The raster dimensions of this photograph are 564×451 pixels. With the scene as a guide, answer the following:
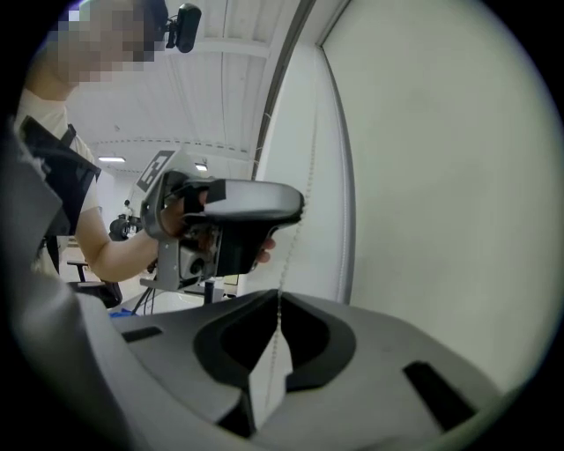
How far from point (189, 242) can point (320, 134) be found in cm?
34.5

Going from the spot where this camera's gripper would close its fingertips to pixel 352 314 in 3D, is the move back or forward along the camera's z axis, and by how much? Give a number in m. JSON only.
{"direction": "back", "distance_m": 0.048}

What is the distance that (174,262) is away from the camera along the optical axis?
0.326 feet

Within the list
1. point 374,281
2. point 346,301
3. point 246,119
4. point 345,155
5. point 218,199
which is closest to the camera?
point 218,199

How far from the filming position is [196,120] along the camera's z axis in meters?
1.51

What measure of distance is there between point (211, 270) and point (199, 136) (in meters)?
2.69

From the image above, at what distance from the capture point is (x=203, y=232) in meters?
0.13

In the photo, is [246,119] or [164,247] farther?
[246,119]

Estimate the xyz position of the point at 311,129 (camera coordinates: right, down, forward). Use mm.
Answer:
(71, -222, 271)

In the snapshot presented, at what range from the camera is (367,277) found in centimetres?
20.2

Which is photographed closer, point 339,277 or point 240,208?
point 240,208

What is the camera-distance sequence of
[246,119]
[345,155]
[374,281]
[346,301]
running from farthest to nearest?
[246,119], [345,155], [346,301], [374,281]

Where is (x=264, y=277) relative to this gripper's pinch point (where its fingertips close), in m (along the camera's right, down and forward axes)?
(-0.019, 0.034, 0.094)

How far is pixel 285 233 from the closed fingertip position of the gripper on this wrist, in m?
0.12

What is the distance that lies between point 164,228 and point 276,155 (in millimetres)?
211

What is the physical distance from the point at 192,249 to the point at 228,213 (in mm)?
61

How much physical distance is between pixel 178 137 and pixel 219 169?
4.107ft

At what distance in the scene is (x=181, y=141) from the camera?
1938 mm

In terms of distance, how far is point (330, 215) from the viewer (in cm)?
26.0

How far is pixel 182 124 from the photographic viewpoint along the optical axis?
1.55m

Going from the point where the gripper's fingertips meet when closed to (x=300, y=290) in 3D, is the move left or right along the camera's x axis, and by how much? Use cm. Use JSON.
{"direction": "right", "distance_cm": 4.1}

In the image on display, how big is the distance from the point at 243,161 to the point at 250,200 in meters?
2.66

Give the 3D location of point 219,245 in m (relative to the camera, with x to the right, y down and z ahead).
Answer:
(-0.070, 0.025, 0.142)

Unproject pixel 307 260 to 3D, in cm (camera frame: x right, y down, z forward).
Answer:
(4.7, 6.8, 23.4)

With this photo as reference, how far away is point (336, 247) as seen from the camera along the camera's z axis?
0.25 meters

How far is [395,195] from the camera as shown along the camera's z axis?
17.0 centimetres

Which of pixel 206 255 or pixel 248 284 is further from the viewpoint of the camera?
pixel 248 284
